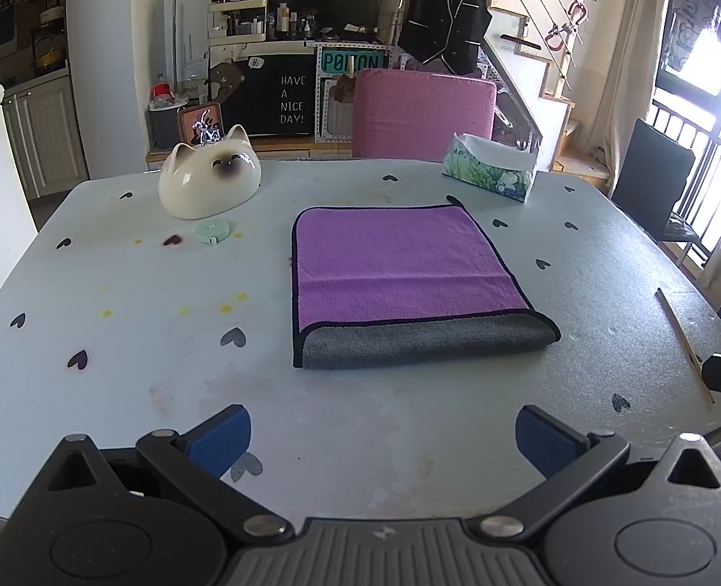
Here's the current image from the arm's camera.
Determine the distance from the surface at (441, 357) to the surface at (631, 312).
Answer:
around 0.32 m
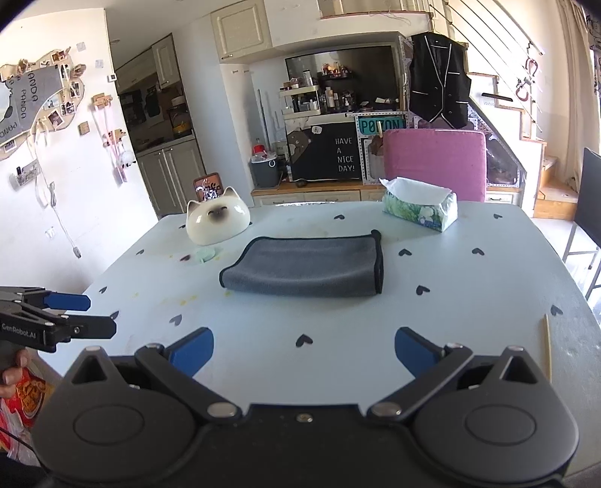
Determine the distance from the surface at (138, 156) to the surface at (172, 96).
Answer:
around 0.77 m
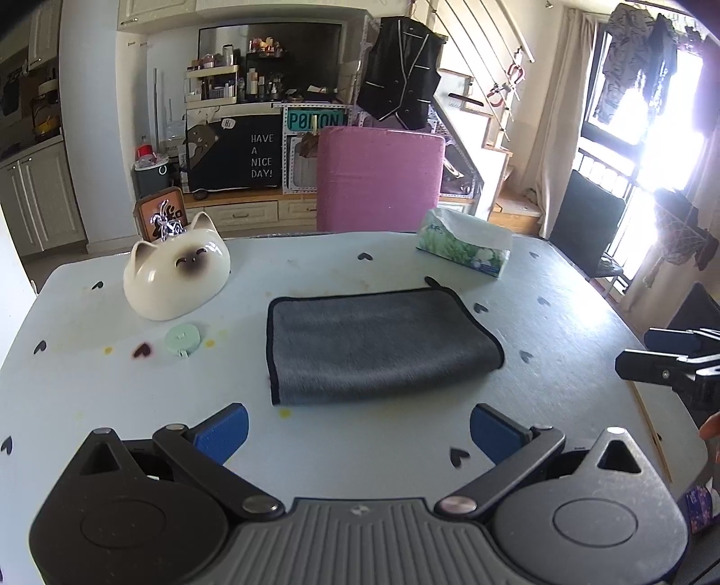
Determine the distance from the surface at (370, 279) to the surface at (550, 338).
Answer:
around 0.32 m
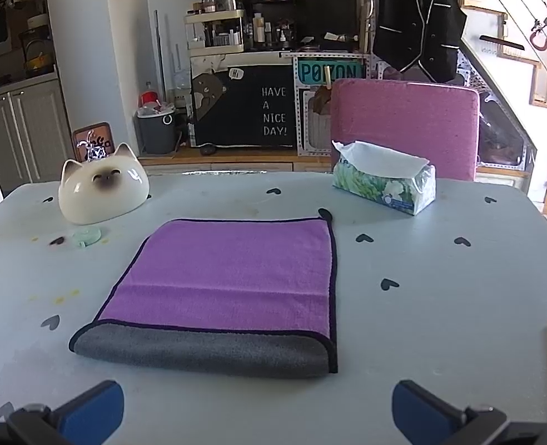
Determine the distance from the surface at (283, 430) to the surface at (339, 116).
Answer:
around 1.78 m
